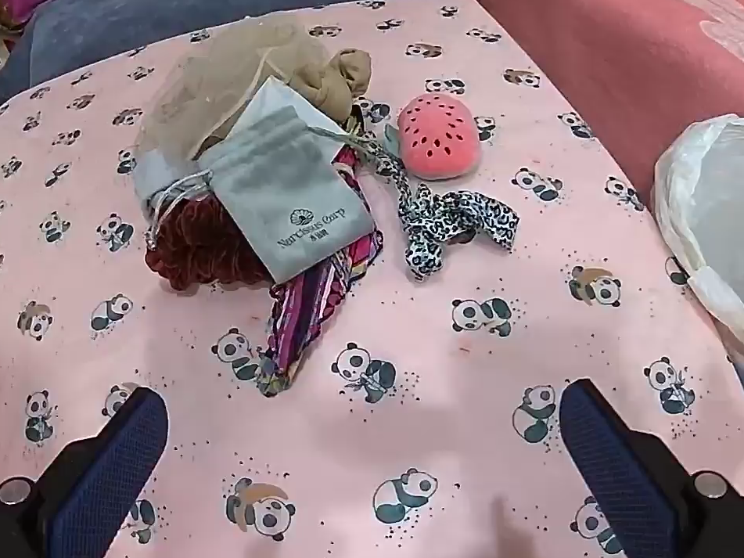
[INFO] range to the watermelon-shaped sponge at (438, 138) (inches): 13
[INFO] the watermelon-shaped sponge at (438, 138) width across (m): 0.06
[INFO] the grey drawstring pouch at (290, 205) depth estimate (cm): 29
